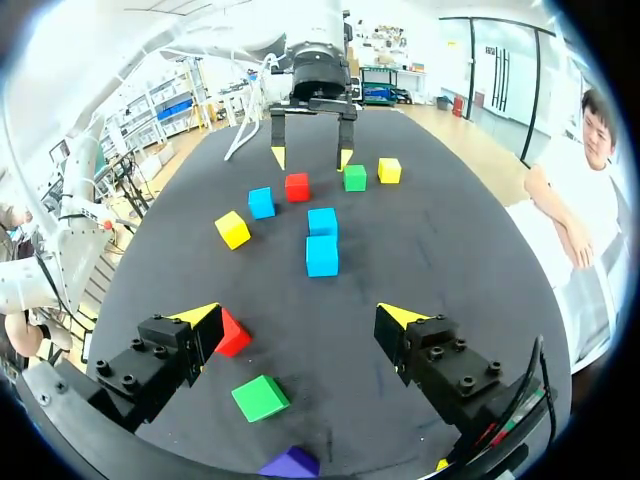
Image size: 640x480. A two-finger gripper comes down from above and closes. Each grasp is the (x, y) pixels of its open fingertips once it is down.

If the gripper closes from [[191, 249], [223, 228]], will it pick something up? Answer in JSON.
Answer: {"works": false, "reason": "finger_hits_object"}

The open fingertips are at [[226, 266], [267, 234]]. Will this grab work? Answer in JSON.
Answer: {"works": false, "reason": "misses"}

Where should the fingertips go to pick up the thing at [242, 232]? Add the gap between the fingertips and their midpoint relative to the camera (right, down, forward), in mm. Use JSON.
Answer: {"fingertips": [[217, 246], [251, 223]], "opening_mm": 53, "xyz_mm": [-92, 3, 261]}

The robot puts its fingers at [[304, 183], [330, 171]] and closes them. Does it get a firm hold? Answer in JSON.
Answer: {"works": false, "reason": "misses"}

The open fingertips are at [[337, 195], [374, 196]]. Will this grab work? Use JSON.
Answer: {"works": false, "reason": "misses"}

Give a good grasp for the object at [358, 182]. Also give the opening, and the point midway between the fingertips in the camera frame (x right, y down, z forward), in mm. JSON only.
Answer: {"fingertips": [[337, 182], [371, 182]], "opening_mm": 53, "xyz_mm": [74, -76, 308]}

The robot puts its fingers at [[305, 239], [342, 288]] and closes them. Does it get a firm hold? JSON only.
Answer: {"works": true}

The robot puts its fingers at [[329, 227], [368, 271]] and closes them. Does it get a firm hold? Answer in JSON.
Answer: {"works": false, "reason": "slips"}

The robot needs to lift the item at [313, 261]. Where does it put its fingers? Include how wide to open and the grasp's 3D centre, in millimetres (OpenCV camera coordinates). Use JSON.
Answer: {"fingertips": [[298, 262], [347, 259]], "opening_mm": 51, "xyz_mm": [18, 30, 219]}

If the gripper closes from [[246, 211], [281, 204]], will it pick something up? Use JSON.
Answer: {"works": true}

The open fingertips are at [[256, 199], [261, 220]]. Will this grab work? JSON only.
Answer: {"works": true}

